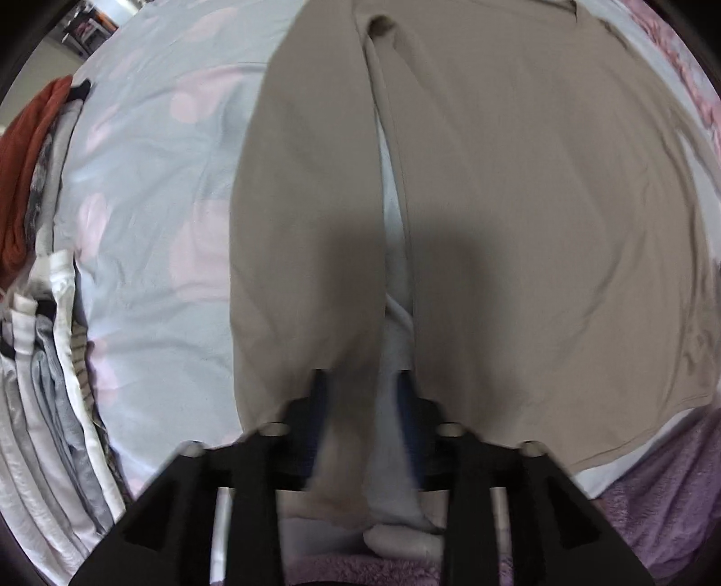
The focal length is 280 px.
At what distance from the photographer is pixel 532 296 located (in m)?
0.13

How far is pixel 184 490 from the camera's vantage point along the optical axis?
47 mm

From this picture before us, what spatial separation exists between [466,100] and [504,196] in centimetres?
6.7

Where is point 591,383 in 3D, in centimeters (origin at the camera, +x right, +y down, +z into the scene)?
(13.8, 4.8, 11.7)

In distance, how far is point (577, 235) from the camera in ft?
0.38

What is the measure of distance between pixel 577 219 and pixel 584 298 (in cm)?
4.4

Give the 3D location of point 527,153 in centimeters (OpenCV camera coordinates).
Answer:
(9.6, -8.5, 12.1)

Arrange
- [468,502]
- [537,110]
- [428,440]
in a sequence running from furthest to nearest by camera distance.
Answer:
[537,110] → [428,440] → [468,502]

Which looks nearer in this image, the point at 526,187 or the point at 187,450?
the point at 187,450

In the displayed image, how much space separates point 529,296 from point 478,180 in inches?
2.70

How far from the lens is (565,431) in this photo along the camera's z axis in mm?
122

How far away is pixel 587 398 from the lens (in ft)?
0.39

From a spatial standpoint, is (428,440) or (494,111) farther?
(494,111)

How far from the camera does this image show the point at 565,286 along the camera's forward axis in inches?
4.77

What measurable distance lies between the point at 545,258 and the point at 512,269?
2.2 cm

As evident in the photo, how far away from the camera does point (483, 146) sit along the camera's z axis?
0.13 meters

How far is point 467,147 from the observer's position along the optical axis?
0.429 ft
